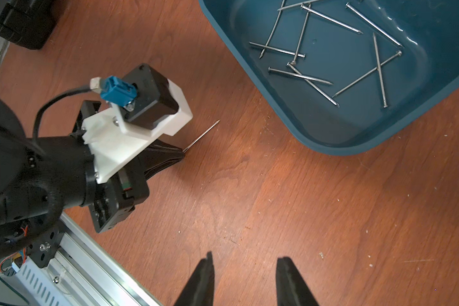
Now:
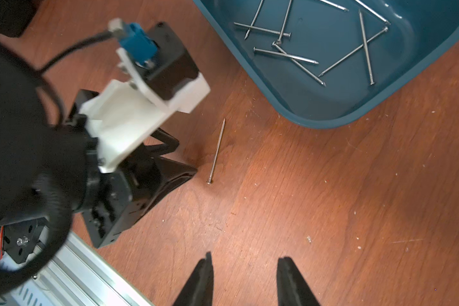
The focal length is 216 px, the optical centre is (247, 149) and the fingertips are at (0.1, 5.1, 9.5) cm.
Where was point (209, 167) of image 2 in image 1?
[224, 182]
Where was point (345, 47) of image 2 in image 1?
[359, 70]
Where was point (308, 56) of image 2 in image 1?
[322, 77]
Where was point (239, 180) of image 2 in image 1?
[253, 195]
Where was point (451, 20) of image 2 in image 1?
out of view
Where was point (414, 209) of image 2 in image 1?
[425, 229]
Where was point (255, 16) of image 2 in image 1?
[270, 36]
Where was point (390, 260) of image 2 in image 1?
[401, 278]
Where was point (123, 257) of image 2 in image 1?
[141, 266]
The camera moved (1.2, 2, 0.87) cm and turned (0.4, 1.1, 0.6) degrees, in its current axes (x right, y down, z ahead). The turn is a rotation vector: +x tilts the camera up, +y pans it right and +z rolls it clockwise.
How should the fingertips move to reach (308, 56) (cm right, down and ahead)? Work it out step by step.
In image 1: (322, 77)
Lens distortion: small
Without the rotation = (322, 77) rotated by (-0.4, -1.1, -0.6) degrees = (316, 78)
Disparity in y = 78 - 56 = 22 px
Pixels from centre = 78 - 149 = -71 px
Depth = (focal length * move down - pixels from centre * move ahead) / disparity = (216 * 2 - (-71) * 0.87) / 22 = (432 - (-61.77)) / 22 = 493.77 / 22 = 22.4 cm
Right of the camera ~ 6.4 cm
Down from the camera ~ -9.0 cm
Offset = (right, down, depth) - fingertips = (6.4, -9.0, 22.4) - (0.1, 5.1, 9.5) = (6.3, -14.1, 12.9) cm
Would the fingertips close on that exact spot? no
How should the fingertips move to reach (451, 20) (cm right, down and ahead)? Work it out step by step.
In image 1: out of view, so can't triangulate
Depth ~ 16.0 cm
Right of the camera ~ 15.2 cm
Down from the camera ~ -8.9 cm
Offset = (right, down, depth) - fingertips = (15.2, -8.9, 16.0) - (0.1, 5.1, 9.5) = (15.1, -14.0, 6.5) cm
Would the fingertips close on that exact spot? no
